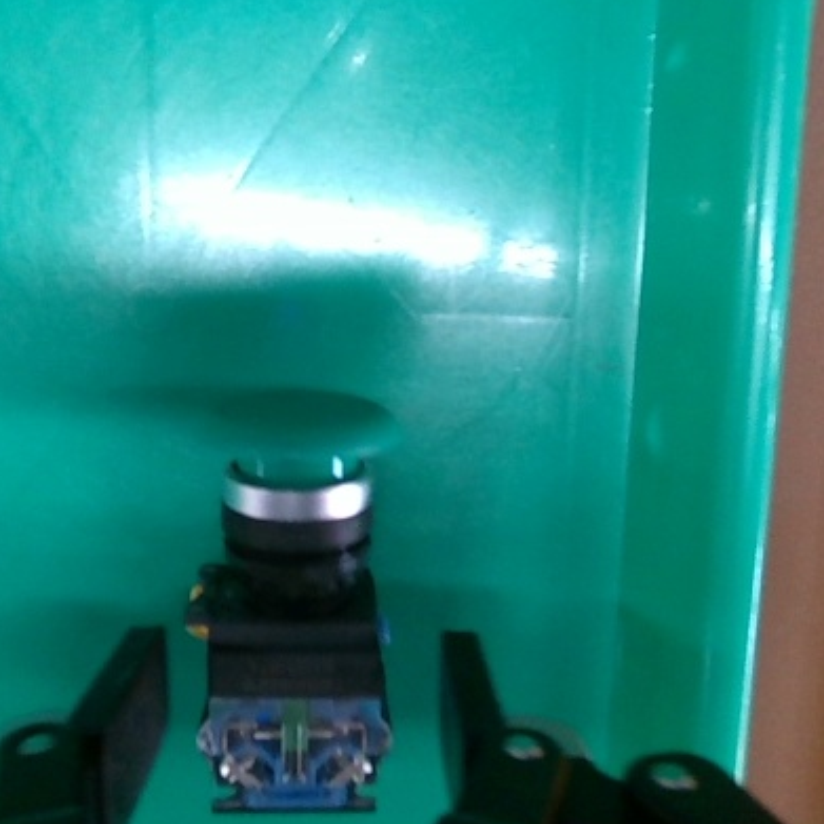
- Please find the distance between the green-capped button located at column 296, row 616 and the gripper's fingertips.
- 0.6 in
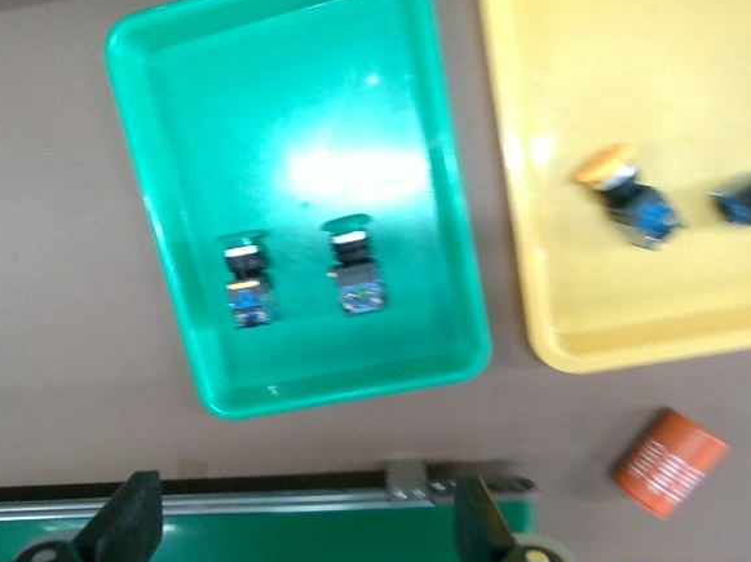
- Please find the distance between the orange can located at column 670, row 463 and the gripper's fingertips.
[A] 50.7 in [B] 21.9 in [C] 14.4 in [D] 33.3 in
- C
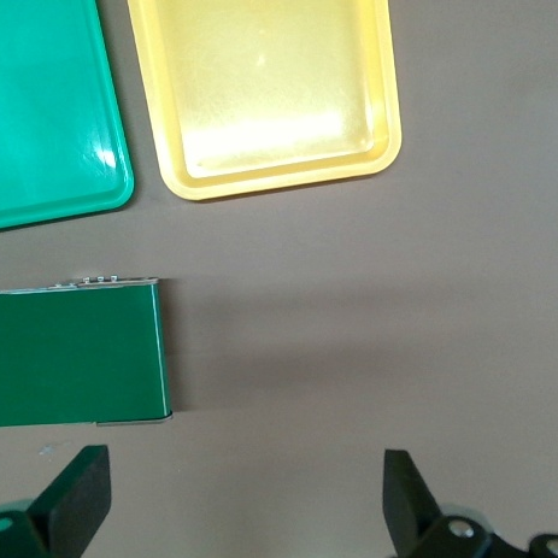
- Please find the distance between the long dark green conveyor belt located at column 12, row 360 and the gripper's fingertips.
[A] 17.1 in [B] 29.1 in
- A
